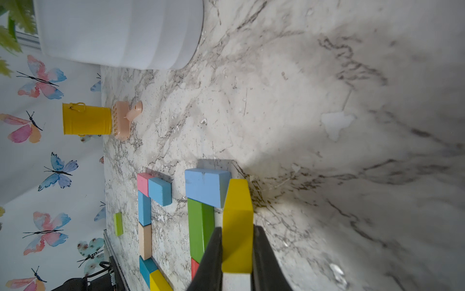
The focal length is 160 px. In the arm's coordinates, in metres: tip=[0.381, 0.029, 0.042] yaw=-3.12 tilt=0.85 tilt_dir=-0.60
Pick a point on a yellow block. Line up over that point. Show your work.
Yellow block: at (237, 221)
Where the gripper would land: (269, 216)
Error right in the picture ≈ 0.008 m (measured parallel to the ground, though from here the point appears left of the landing spot)
Error up in the picture ≈ 0.013 m (measured parallel to the ground, though from here the point appears below the landing spot)
Picture right, in the arm's axes = (cos(yaw), sin(yaw)) = (cos(-3.12), sin(-3.12)) = (-1.000, -0.022)
Picture up, in the arm's axes = (-sin(yaw), cos(yaw)) = (0.022, -1.000)
Move = error right × picture right + error up × picture up = 0.008 × (-1.000, -0.022) + 0.013 × (0.022, -1.000) = (-0.008, -0.013) m
Target = tip + move = (0.381, 0.029) + (-0.008, -0.013) = (0.373, 0.016) m
Distance to move = √((-0.008)² + (-0.013)²) = 0.015 m
Lined up to begin with (within 0.02 m)? 0.015 < 0.02, so yes
